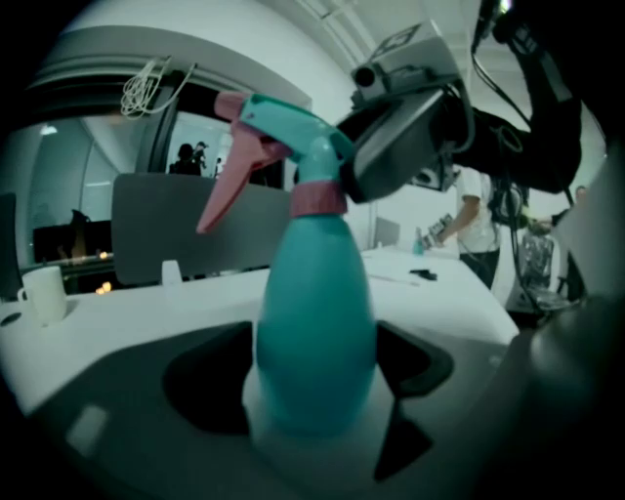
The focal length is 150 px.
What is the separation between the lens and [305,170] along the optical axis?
6.4cm

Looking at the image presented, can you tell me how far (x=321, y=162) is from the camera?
0.200ft

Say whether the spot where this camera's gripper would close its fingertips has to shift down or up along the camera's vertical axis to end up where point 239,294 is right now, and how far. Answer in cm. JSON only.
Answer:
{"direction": "down", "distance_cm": 3.4}

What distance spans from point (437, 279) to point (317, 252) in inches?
18.76

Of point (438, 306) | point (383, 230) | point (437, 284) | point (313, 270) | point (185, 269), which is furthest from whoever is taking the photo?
point (383, 230)

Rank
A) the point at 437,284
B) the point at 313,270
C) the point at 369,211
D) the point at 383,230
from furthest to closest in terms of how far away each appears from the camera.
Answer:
1. the point at 369,211
2. the point at 383,230
3. the point at 437,284
4. the point at 313,270

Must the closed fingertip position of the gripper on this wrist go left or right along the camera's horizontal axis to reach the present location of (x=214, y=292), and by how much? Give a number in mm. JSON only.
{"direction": "left", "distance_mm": 211}

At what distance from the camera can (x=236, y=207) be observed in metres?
0.350

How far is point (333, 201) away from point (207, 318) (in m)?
0.227

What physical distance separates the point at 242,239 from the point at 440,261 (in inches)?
35.60

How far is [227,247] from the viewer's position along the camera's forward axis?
0.348 meters

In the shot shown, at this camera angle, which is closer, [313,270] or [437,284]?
[313,270]

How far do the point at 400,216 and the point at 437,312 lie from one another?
5.712ft

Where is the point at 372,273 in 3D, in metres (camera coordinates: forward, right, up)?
(0.429, 0.180, -0.073)

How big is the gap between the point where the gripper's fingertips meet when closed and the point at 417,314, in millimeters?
191

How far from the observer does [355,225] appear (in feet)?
4.326

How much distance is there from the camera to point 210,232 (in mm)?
313

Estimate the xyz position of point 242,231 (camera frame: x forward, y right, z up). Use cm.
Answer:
(37.1, -19.1, 4.9)

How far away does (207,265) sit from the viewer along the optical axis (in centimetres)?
31.8

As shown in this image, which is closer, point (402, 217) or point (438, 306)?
point (438, 306)

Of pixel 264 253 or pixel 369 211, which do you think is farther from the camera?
pixel 369 211

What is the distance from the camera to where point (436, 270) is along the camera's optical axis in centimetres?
45.1

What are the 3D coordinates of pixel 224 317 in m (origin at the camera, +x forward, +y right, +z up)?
(0.182, -0.129, -0.098)

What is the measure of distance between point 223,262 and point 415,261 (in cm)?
77.9

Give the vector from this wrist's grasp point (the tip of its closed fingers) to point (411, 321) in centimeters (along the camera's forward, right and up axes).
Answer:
(7.3, 13.8, -5.4)

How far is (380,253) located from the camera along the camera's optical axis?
864 millimetres

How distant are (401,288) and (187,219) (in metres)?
0.522
